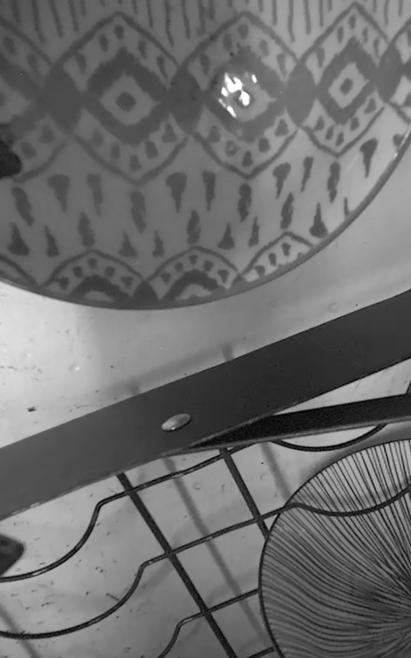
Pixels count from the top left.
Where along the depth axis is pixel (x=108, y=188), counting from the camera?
14.0 cm
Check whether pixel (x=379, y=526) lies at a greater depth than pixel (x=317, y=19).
Yes
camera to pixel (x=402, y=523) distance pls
20.0 cm
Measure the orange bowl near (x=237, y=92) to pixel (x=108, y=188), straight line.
4.3 cm
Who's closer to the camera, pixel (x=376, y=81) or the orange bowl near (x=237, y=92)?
Pixel (x=376, y=81)
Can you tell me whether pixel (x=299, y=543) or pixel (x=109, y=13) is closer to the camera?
Pixel (x=109, y=13)
